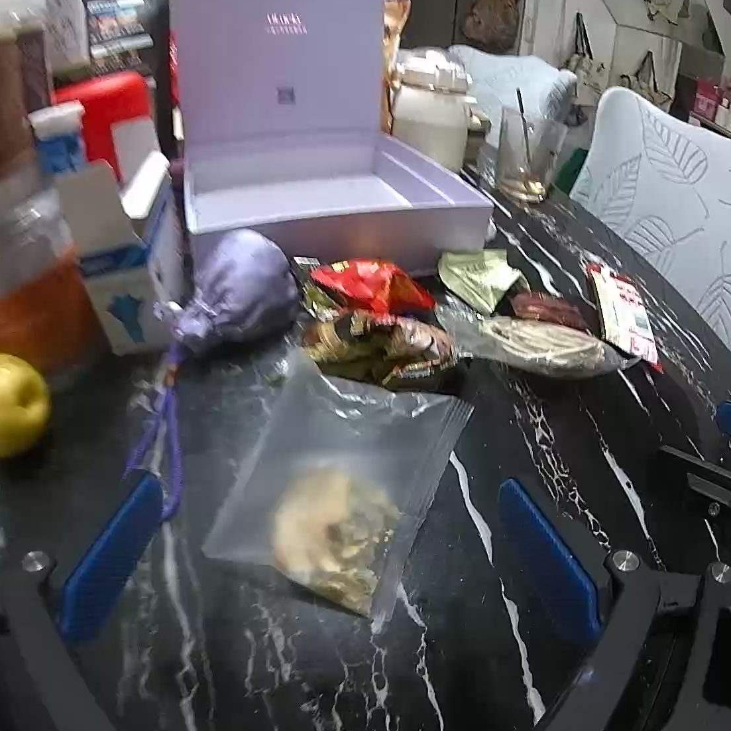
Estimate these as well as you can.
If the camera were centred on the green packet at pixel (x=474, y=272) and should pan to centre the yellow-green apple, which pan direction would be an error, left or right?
Right.
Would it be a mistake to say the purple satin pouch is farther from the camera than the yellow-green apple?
No.
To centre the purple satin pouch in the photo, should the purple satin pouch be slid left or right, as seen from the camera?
Right.
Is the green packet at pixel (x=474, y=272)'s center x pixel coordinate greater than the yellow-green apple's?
Yes.
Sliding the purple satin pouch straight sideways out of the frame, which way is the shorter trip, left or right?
Left.
